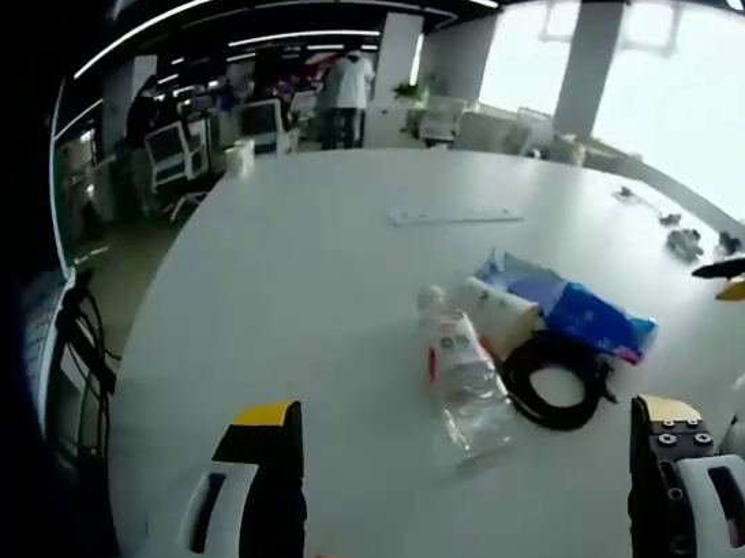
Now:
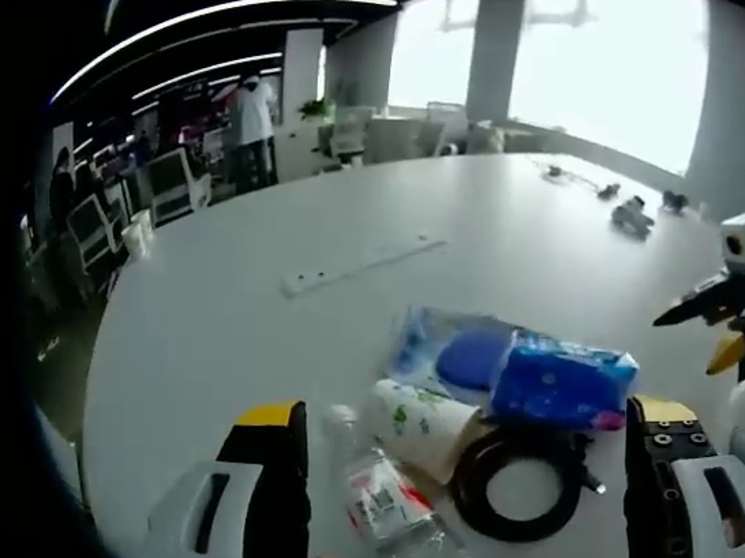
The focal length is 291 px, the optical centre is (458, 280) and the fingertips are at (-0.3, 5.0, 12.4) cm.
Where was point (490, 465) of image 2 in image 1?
[534, 363]
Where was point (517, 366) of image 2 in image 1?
[568, 300]
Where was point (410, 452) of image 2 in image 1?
[485, 323]
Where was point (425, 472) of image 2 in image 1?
[490, 346]
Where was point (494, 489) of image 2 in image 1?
[536, 379]
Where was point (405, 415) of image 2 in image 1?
[489, 295]
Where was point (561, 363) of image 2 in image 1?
[601, 305]
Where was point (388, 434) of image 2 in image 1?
[471, 308]
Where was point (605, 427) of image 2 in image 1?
[624, 357]
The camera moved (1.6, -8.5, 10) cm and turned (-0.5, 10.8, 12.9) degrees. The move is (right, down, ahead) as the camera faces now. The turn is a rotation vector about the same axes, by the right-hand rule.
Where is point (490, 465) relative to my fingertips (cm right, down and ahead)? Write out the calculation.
Match in image 1: (534, 363)
Lens distortion: too large to triangulate
Estimated depth: about 20.8 cm
Right of the camera: about 2.7 cm
Down from the camera: about 15.6 cm
From the fingertips = (right, down, depth) - fingertips = (2.7, 15.6, 20.8) - (-0.3, 5.0, 12.4) = (3.0, 10.6, 8.4) cm
If I closed now, would that point be between the fingertips? no
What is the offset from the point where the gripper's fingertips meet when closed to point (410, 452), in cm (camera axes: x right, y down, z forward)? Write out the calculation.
Match in image 1: (485, 323)
Lens distortion: too large to triangulate
Estimated depth: about 17.8 cm
Right of the camera: about -3.4 cm
Down from the camera: about 12.2 cm
From the fingertips = (right, down, depth) - fingertips = (-3.4, 12.2, 17.8) - (-0.3, 5.0, 12.4) = (-3.1, 7.2, 5.4) cm
If I closed now, would that point be between the fingertips? no
